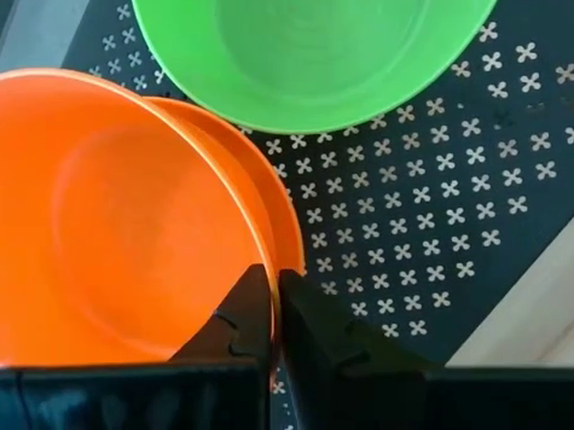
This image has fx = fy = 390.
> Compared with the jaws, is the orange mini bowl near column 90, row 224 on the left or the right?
Left, judging by the image.
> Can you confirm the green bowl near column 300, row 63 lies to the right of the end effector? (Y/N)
Y
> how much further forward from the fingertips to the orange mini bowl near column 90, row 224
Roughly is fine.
About 0.04 m along the axis.
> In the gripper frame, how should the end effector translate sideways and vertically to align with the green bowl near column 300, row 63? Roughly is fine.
Move 0.01 m to the right and 0.06 m up.
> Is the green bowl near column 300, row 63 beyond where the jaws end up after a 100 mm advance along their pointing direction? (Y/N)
N
